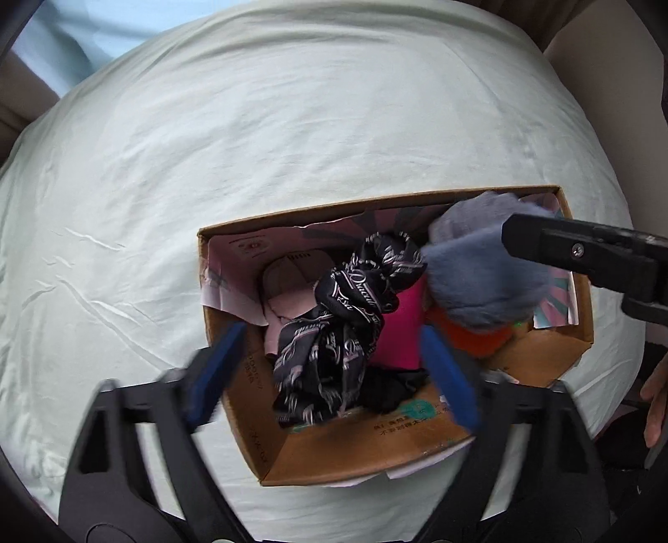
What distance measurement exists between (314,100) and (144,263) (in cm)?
27.2

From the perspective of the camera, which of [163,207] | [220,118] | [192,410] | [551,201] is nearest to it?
[192,410]

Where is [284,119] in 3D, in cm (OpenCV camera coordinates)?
(-5.8, -15.9, 26.4)

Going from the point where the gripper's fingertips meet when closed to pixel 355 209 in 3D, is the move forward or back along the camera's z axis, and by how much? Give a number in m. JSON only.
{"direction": "forward", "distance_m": 0.024}

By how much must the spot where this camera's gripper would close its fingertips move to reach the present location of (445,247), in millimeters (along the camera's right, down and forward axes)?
(65, -40, 10)

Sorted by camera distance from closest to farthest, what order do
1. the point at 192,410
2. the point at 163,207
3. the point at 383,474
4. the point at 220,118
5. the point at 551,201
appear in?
the point at 192,410
the point at 383,474
the point at 551,201
the point at 163,207
the point at 220,118

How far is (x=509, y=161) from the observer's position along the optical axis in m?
0.275

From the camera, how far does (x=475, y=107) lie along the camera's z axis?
289 millimetres

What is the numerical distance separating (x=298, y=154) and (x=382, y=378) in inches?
8.99

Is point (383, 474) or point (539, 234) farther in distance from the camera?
point (383, 474)

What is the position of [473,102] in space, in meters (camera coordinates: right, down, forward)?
(0.208, -0.230, 0.291)

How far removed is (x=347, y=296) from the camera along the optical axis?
0.126 meters

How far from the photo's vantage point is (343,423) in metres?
0.180

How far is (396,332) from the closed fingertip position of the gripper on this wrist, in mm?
76

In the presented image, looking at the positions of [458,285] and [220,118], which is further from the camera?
[220,118]

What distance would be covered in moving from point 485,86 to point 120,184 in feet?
1.844

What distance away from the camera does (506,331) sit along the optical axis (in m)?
0.164

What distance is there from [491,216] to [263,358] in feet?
0.626

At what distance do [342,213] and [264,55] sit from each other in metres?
0.319

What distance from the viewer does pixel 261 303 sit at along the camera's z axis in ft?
0.679

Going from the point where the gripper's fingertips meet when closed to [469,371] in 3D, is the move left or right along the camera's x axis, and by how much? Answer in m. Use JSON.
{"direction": "right", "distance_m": 0.050}

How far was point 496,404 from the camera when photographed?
0.059 metres

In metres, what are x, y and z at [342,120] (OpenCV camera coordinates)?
(0.009, -0.157, 0.268)

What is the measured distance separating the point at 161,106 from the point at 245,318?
0.334m

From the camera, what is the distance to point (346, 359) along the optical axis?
123 mm

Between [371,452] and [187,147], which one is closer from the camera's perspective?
[371,452]

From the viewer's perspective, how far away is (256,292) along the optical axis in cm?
20.5
